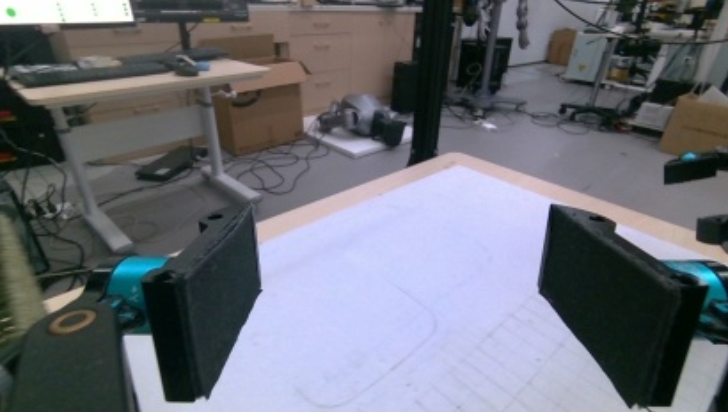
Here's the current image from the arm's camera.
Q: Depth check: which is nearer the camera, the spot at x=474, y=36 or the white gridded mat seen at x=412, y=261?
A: white gridded mat seen at x=412, y=261
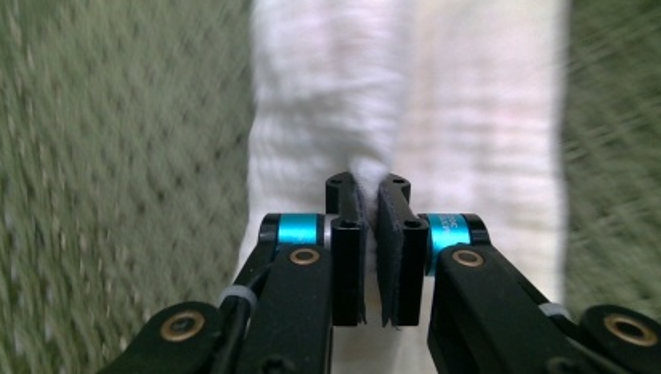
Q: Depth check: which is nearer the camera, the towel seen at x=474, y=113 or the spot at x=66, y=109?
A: towel seen at x=474, y=113
